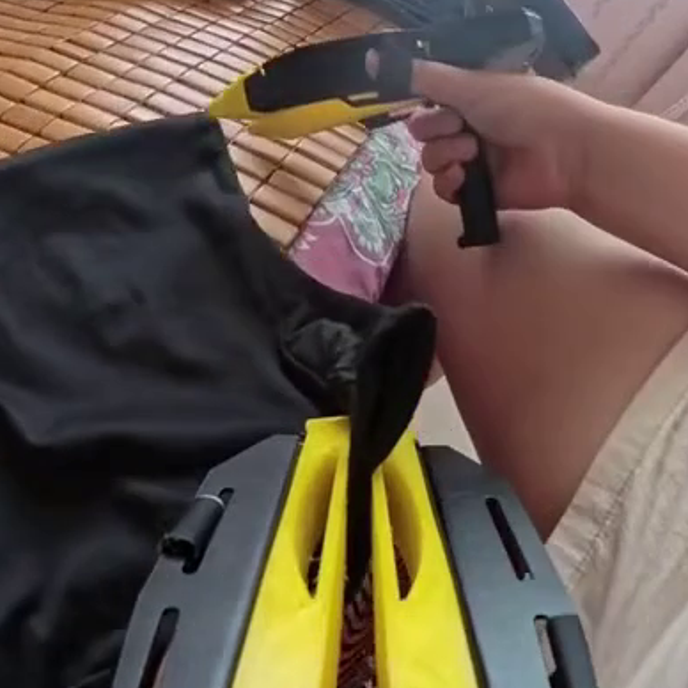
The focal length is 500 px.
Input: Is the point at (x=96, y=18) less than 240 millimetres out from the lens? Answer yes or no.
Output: No
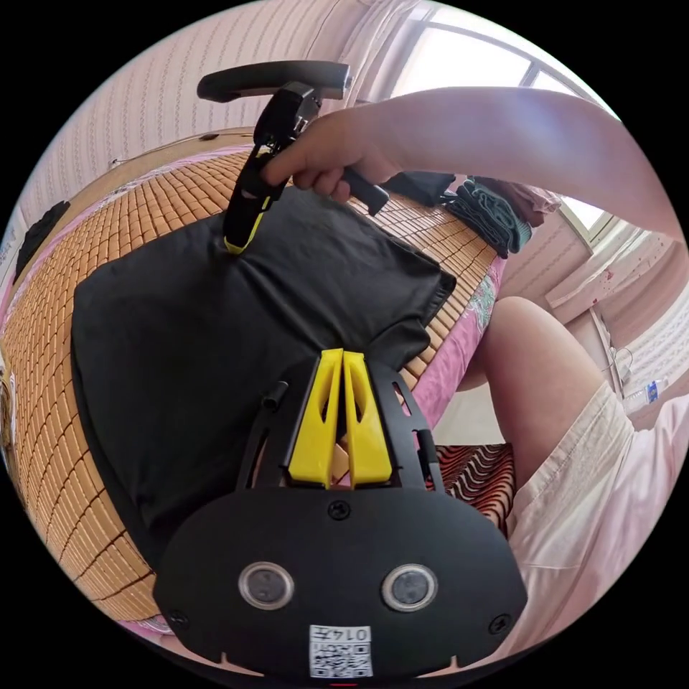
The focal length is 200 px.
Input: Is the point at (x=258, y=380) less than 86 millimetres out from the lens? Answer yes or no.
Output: No
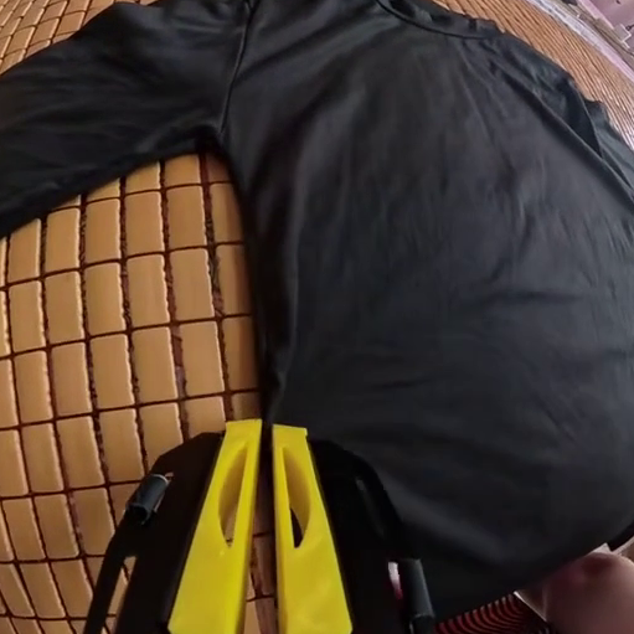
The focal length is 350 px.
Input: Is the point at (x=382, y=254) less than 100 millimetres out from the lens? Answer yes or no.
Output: No
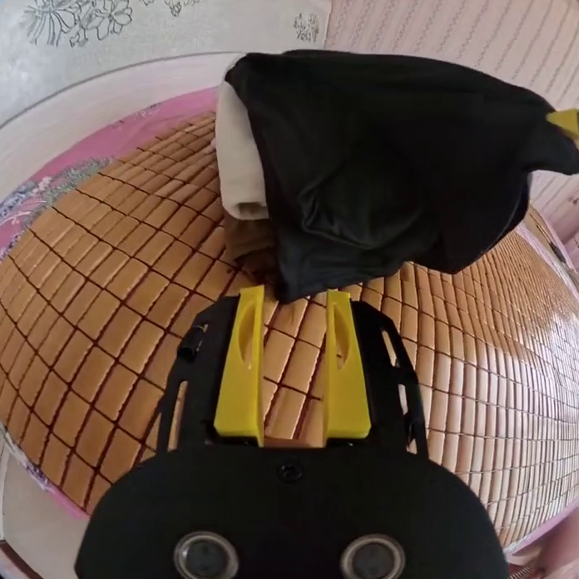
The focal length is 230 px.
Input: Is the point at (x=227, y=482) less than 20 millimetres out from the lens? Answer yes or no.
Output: No
